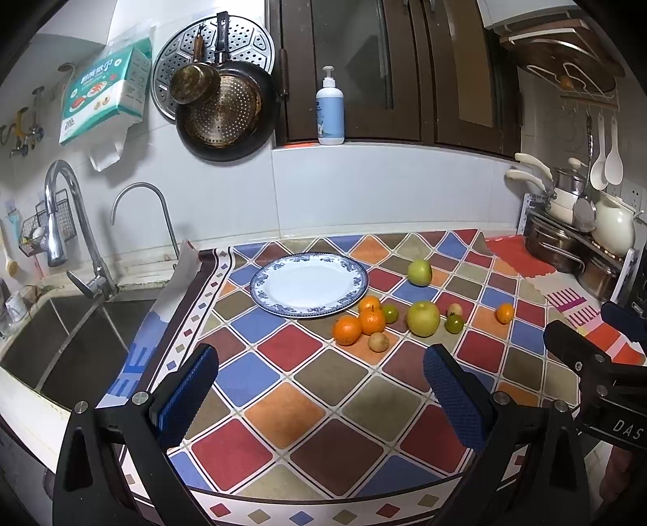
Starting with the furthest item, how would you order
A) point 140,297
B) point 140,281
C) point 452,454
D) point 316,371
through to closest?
point 140,281
point 140,297
point 316,371
point 452,454

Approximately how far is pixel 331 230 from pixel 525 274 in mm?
499

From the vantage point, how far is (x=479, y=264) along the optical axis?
500mm

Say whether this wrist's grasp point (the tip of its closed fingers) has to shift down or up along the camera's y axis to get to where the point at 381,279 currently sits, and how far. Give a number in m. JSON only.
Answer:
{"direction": "up", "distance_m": 0.026}

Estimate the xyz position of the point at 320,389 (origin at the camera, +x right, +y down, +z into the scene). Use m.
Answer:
(0.000, 0.134, 0.270)

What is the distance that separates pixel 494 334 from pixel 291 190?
484 mm

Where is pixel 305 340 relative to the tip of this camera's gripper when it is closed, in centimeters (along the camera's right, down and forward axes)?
(-2.1, 5.8, 21.2)

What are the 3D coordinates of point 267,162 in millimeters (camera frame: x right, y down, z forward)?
(-113, -240, 483)

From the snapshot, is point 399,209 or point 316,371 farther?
point 399,209

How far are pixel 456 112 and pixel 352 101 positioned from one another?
0.290 m

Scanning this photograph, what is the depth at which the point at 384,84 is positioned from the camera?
0.470 metres

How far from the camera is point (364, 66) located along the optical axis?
44.5 cm

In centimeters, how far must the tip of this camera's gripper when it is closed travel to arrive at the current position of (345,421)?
15.8

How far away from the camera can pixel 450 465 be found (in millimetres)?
165

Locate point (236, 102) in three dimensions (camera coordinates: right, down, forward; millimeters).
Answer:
(-160, -329, 372)

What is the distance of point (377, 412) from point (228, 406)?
0.170m

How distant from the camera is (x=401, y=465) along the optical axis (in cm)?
17.7

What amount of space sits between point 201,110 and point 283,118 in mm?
196

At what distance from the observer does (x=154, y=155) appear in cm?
43.3

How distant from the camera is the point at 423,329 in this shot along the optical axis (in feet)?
1.030

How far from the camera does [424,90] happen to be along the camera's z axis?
1.527ft

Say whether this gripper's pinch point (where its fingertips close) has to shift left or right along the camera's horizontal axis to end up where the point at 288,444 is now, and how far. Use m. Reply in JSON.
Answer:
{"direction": "left", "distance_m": 0.032}

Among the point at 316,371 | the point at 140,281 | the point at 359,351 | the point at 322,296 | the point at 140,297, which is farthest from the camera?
the point at 140,281

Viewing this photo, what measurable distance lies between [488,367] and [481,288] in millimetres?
209

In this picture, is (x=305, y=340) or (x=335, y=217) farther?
(x=335, y=217)

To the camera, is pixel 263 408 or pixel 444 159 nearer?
pixel 263 408

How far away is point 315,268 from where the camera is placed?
1.683 feet
